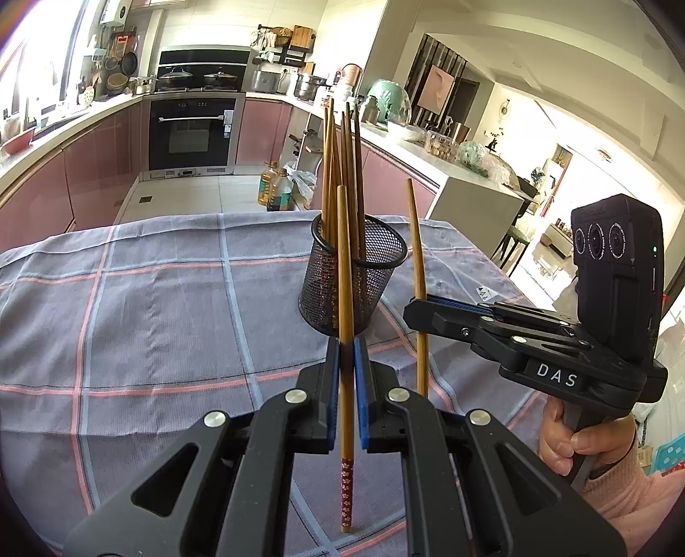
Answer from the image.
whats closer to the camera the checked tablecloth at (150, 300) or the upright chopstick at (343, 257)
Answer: The upright chopstick.
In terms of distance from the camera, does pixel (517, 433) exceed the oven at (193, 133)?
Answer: No.
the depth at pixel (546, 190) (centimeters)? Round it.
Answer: About 469 centimeters.
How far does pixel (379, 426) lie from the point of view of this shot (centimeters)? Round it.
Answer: About 7 centimeters.
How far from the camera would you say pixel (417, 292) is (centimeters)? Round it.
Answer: About 16 centimeters.
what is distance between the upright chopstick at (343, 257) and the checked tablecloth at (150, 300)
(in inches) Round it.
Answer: About 8 inches.
